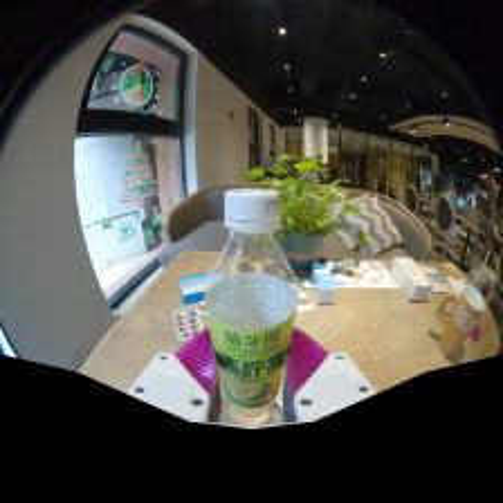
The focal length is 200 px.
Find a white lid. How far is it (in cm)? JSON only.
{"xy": [248, 209], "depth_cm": 9.0}
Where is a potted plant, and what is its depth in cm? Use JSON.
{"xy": [306, 205], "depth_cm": 42.7}
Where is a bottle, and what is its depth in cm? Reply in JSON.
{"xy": [250, 290], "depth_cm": 9.3}
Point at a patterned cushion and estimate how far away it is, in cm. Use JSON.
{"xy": [380, 230], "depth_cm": 109.9}
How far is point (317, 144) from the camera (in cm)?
439.2
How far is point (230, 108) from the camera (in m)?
2.201
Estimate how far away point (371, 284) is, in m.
0.449
